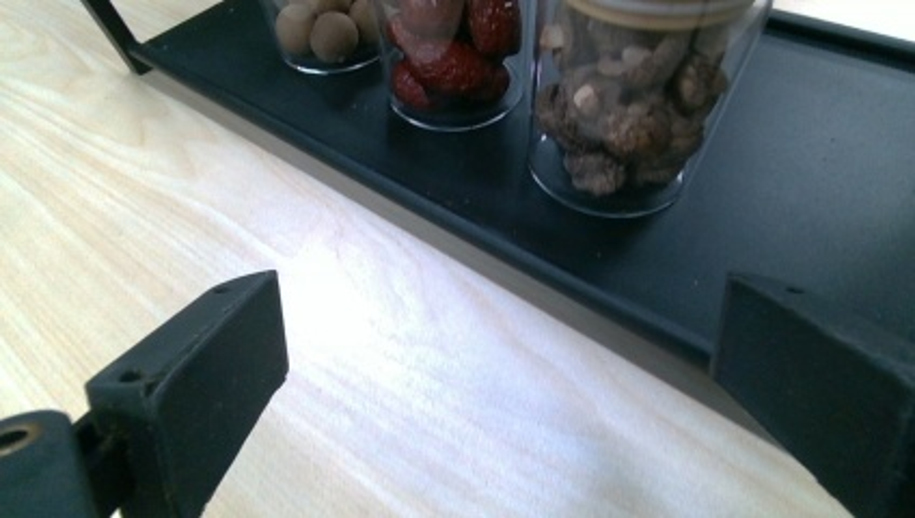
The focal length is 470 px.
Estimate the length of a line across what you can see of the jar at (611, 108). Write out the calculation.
Physical size ≈ 5.9 cm
Edge pixels: (531, 108), (721, 108)
Size in the image = 721 − 531 = 190 px
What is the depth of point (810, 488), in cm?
12.6
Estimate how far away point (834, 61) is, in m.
0.217
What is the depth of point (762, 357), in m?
0.082
